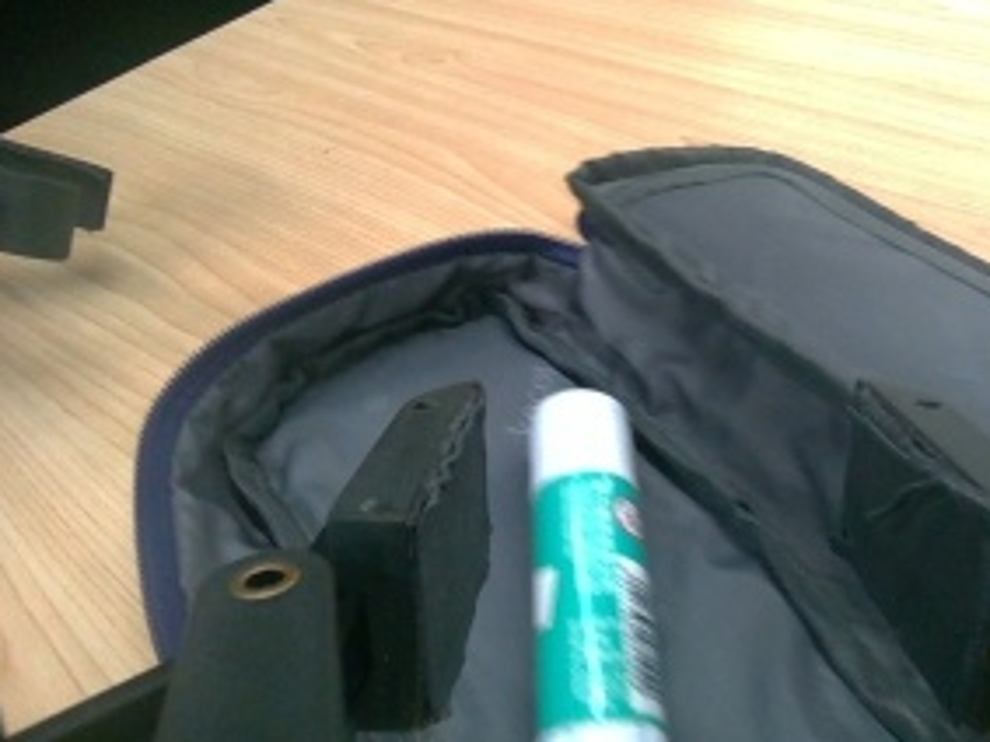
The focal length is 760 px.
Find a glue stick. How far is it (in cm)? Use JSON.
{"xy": [603, 719], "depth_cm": 14.0}
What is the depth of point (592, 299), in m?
0.232
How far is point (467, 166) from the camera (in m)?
0.326
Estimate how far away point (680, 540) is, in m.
0.190
